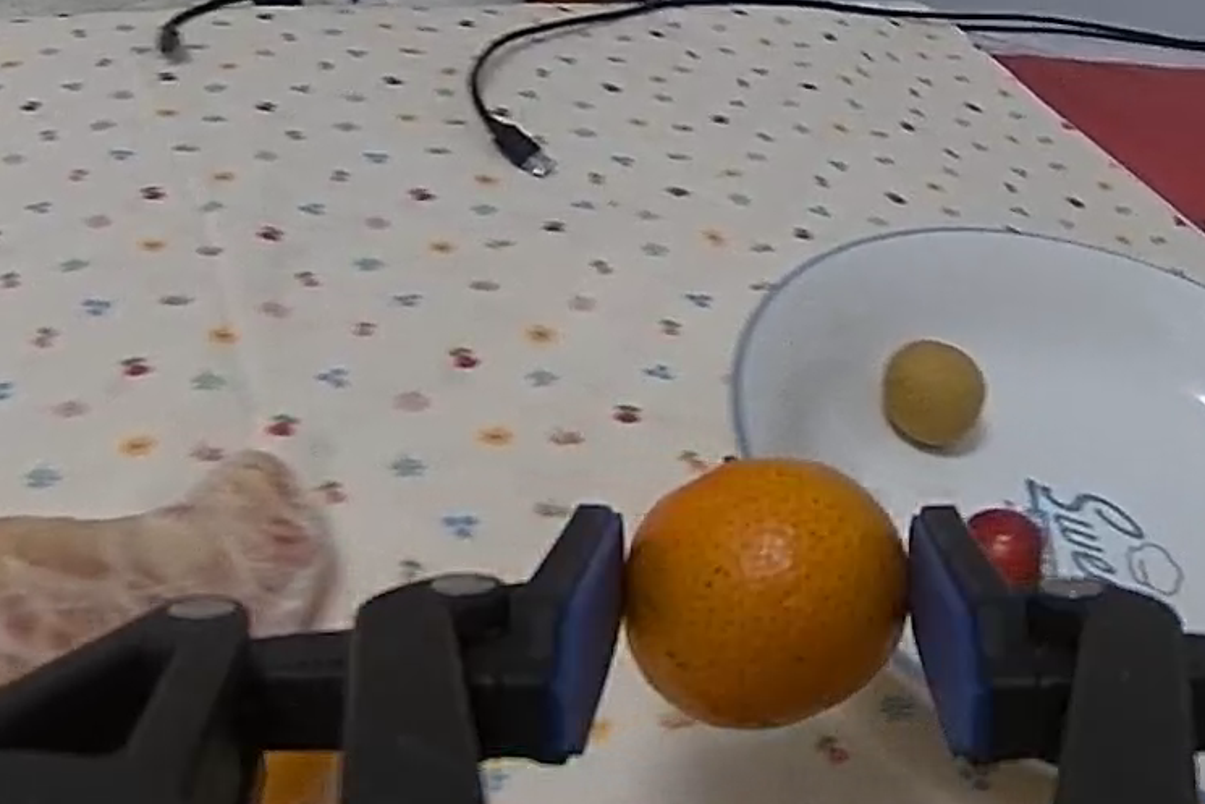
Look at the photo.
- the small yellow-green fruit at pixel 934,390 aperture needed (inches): 1.1
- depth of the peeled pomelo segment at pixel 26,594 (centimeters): 16.9
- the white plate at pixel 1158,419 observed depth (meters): 0.342
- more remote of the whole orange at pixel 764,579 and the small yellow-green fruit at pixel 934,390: small yellow-green fruit
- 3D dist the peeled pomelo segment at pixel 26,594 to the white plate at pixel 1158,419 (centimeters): 29.6
